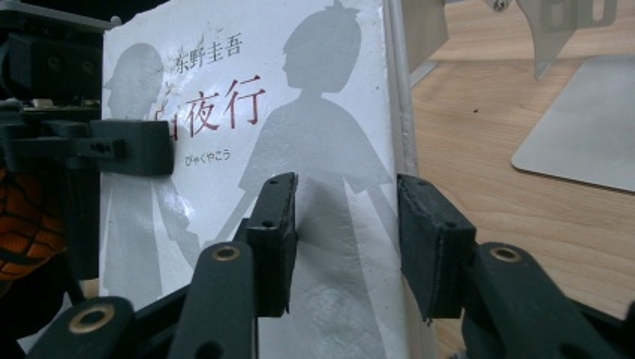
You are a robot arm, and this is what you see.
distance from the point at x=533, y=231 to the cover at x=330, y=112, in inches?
5.5 inches
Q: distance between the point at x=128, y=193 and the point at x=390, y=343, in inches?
6.0 inches
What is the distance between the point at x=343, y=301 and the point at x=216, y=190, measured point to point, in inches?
2.8 inches
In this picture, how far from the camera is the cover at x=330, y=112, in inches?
4.1 inches
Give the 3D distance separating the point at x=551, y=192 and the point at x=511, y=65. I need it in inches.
6.2 inches
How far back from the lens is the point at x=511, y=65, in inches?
11.4 inches
